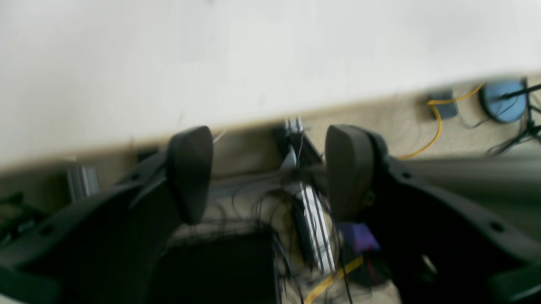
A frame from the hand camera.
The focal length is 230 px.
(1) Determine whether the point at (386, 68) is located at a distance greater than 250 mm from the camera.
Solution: nope
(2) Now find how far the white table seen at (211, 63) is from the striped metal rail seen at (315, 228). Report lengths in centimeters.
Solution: 81.1
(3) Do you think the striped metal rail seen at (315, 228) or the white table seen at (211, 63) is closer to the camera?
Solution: white table
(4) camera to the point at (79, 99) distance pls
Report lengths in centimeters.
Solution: 14.8
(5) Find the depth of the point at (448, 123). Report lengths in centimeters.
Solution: 86.1
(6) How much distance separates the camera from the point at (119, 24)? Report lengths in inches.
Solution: 6.0
